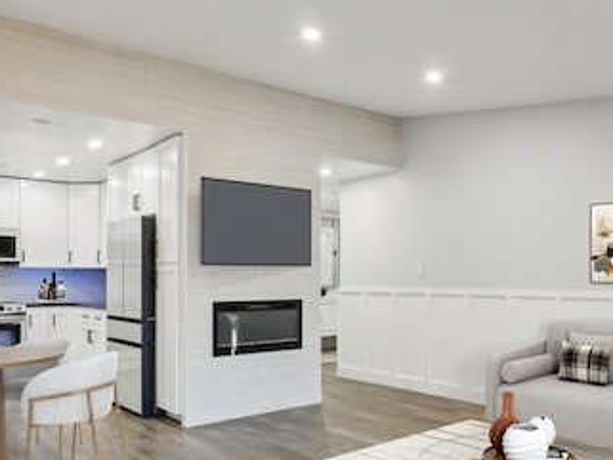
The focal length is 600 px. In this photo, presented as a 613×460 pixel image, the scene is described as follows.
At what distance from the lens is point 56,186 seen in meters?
7.60

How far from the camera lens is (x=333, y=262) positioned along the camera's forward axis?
34.9ft

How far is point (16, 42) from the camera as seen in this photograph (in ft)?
13.6

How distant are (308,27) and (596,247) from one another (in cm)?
291

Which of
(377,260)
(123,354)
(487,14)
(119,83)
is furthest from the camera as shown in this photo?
(377,260)

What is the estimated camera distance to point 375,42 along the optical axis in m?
4.09

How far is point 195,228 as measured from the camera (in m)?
4.98

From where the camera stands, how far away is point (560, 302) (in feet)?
16.2

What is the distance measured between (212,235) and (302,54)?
1570 mm

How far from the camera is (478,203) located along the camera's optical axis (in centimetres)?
566

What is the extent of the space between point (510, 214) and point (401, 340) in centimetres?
181

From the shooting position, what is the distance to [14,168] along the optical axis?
6.80m

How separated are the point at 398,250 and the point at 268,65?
8.35 ft

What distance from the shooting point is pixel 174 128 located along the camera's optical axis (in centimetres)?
487

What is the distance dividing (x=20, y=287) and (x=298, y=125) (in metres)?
4.29

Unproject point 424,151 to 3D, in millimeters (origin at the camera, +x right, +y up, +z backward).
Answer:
(1241, 806, -6173)

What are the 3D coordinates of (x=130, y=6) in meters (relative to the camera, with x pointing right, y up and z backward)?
(-1.00, 1.30, -3.79)

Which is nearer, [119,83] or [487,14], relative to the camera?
[487,14]

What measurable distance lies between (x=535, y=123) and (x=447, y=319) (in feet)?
6.71

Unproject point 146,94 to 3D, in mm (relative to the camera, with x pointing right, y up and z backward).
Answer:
(-1150, 986, -4712)

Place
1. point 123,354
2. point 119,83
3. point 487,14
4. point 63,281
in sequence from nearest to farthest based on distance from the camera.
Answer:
point 487,14 → point 119,83 → point 123,354 → point 63,281

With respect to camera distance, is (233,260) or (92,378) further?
(233,260)

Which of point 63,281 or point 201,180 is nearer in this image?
point 201,180
